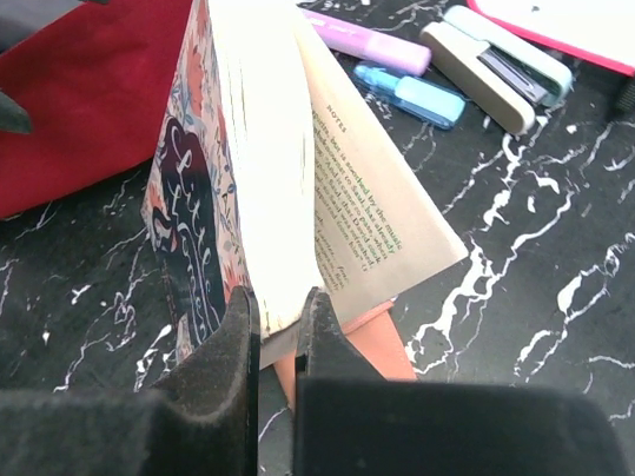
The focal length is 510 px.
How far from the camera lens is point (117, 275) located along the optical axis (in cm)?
34.9

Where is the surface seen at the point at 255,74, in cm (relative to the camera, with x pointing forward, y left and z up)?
(15.4, 1.9, 4.9)

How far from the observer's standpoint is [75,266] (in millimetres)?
353

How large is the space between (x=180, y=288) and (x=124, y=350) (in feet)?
0.38

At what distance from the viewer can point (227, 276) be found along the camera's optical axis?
6.39 inches

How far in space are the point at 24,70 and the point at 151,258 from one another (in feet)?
0.46

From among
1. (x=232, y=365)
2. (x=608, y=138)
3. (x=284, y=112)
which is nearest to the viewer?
(x=232, y=365)

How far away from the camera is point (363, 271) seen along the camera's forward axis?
0.18 metres

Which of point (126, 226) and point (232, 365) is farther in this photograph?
point (126, 226)

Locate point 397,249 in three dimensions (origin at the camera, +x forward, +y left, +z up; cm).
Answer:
(16.9, -2.6, -0.4)

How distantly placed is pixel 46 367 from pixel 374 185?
27.5cm

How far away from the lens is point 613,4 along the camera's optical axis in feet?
1.11

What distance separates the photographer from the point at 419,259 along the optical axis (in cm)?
16.6

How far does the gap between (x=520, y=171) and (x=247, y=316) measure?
292 millimetres

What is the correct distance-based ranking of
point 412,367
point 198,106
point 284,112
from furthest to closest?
point 412,367, point 198,106, point 284,112

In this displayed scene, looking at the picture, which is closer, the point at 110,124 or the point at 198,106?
the point at 198,106

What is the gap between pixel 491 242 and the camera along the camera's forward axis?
1.114ft

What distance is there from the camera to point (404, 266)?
0.17 meters

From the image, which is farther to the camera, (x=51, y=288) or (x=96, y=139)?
(x=51, y=288)

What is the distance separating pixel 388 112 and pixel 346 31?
0.07 meters

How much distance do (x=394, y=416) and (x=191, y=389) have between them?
0.05m

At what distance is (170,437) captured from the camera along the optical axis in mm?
41

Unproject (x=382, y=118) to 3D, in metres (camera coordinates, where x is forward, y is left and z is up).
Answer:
(0.376, -0.047, 0.088)
